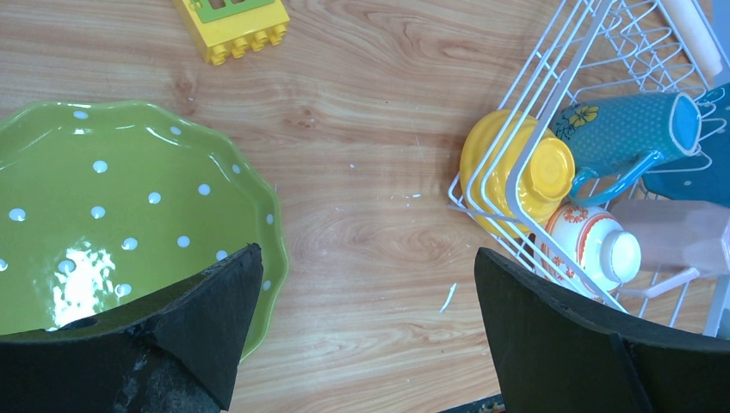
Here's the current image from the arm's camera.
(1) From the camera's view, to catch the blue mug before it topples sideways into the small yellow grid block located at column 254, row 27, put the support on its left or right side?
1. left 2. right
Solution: 1. left
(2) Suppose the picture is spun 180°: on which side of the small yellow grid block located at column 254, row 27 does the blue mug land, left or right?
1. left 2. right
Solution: 1. left
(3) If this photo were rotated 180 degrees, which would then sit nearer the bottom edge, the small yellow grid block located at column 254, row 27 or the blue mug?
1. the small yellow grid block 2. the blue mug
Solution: 1. the small yellow grid block
